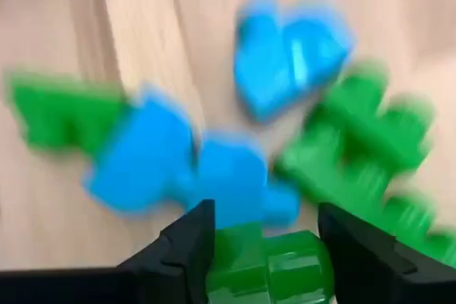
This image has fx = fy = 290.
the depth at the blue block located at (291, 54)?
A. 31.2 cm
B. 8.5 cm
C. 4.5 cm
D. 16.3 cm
D.
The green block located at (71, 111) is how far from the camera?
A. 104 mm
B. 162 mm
B.
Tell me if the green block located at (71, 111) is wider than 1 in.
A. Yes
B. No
A.
